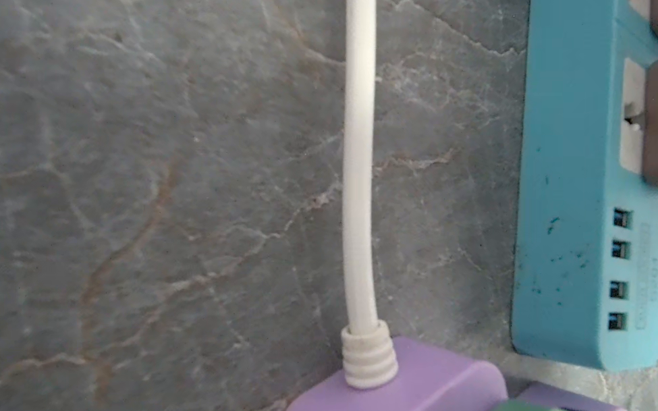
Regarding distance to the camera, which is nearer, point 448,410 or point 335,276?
point 448,410

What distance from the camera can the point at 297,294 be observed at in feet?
0.370

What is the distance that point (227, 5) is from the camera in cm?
10.8

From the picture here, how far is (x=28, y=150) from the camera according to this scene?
0.282 feet

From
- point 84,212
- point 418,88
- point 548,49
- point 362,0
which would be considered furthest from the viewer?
point 548,49

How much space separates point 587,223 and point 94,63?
0.452ft

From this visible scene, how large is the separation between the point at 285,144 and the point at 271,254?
0.025m

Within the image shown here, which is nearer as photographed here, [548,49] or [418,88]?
[418,88]

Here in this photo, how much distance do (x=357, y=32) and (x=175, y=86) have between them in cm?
4.3

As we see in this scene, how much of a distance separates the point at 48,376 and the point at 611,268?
0.491 feet

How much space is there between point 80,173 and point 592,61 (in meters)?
0.148

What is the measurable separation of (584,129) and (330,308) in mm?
99

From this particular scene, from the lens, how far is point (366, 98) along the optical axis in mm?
111

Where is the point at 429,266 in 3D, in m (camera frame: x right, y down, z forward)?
(0.031, 0.018, 0.137)

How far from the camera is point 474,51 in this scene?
0.153 metres

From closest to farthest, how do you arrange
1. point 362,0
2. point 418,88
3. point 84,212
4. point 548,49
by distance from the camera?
1. point 84,212
2. point 362,0
3. point 418,88
4. point 548,49

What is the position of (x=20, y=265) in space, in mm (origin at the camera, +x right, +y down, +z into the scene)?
(-55, 10, 84)

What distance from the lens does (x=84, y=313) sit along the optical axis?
8.8 cm

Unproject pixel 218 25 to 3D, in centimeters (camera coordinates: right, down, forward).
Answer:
(-2.4, -3.6, 10.7)

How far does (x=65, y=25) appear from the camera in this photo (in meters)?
0.091

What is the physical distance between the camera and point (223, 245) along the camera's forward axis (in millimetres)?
103

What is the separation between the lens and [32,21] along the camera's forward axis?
0.289ft

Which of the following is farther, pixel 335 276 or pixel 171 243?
pixel 335 276
